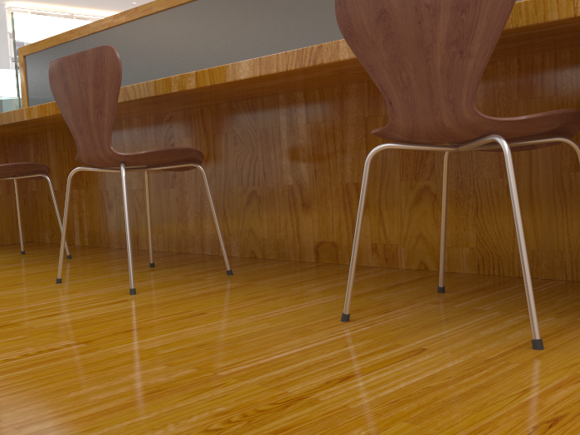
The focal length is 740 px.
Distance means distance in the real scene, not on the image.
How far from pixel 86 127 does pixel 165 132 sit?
0.80 m

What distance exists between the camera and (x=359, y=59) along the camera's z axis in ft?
4.81

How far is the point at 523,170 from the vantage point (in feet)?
6.24

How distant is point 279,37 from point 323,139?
42 centimetres

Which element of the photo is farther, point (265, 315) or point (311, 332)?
point (265, 315)

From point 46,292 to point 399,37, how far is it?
1.29 meters

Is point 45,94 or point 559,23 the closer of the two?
point 559,23

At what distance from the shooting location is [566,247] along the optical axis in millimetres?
1850

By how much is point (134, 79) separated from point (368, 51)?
1868 millimetres

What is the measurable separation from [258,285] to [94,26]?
5.93ft

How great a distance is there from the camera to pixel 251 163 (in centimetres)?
258

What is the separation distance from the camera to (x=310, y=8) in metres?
2.39

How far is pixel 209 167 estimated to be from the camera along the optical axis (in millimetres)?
2741

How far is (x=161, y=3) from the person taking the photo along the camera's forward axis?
2908 millimetres

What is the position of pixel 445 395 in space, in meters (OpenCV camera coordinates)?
(0.21, 0.24, 1.03)

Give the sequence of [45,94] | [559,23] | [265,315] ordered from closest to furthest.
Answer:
[559,23], [265,315], [45,94]

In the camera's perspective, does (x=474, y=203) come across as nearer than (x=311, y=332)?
No

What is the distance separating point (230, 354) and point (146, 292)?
0.76 m

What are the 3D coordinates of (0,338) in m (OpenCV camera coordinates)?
(-0.61, 0.26, 1.53)

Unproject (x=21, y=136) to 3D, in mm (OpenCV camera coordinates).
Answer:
(-1385, -418, 3718)

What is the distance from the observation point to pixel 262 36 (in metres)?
2.55

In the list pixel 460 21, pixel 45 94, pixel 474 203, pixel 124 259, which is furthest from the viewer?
pixel 45 94

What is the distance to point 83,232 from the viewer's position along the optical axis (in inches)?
134
